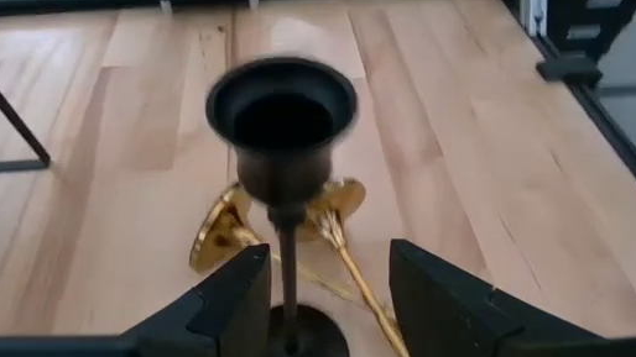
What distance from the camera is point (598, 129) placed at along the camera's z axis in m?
0.374

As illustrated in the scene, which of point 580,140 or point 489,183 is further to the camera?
point 580,140

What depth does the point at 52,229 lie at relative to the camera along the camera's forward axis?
288 millimetres

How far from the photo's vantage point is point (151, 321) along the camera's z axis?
6.2 cm

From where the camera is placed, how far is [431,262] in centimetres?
8.9

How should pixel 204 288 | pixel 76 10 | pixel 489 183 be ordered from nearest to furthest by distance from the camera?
pixel 204 288 → pixel 489 183 → pixel 76 10

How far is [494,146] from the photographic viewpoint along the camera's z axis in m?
0.355

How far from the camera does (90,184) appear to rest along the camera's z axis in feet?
1.034

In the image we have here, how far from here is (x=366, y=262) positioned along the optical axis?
0.281 metres

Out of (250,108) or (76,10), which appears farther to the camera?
(76,10)

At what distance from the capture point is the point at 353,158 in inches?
13.43

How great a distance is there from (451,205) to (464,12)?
28.9 cm

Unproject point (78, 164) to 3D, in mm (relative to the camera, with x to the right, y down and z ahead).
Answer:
(-203, -12, 328)

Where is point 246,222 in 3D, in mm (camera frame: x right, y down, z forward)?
(-46, 29, 255)

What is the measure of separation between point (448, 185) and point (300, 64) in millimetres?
261

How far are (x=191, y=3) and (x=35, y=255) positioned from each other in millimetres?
335

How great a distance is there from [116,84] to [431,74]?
0.317 metres

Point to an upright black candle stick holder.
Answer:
(282, 150)
